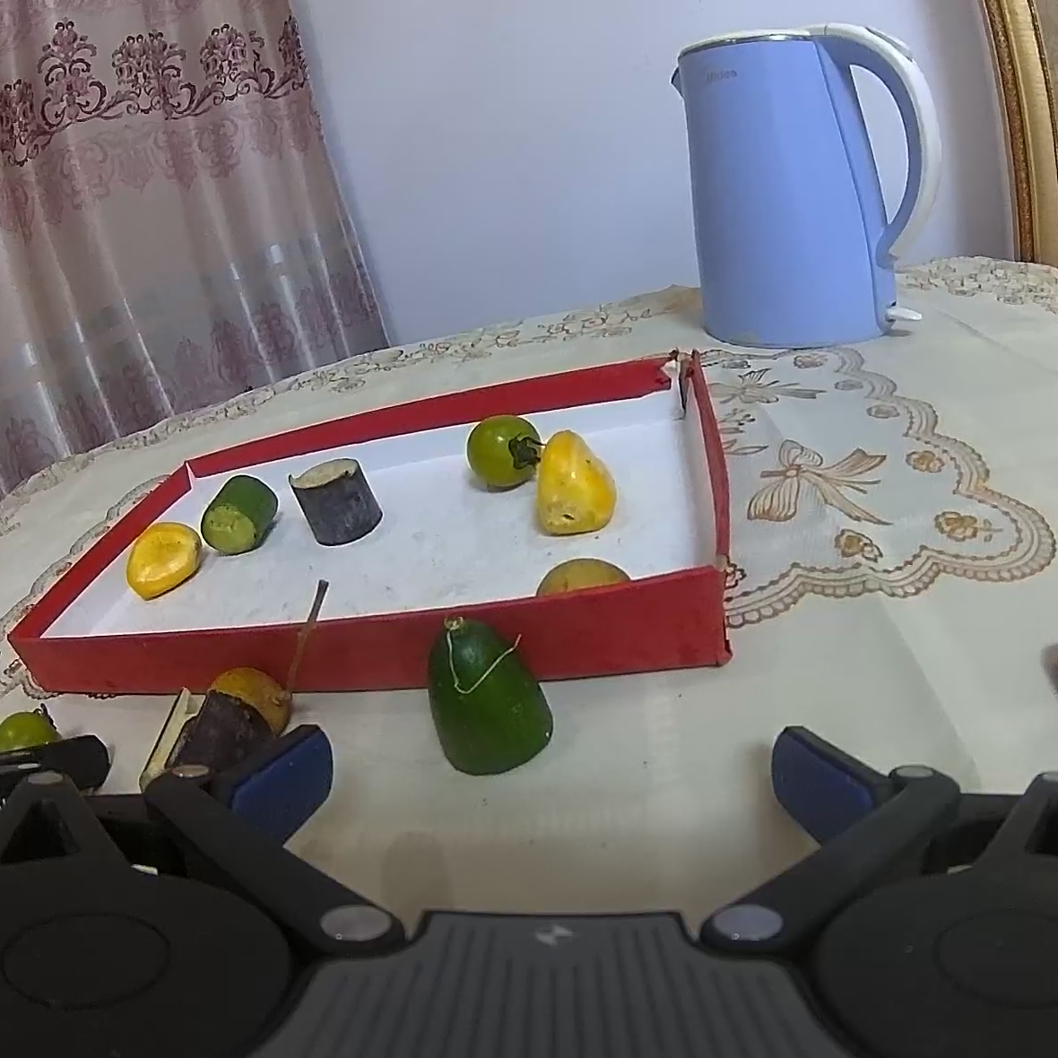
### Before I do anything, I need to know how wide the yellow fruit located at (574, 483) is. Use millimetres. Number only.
30

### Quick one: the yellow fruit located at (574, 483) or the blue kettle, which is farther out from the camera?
blue kettle

